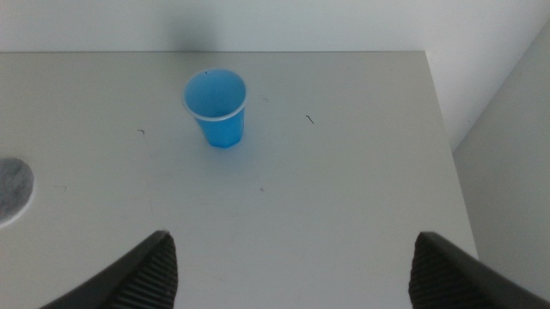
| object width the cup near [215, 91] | 6.4cm |
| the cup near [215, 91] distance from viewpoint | 45.5cm |
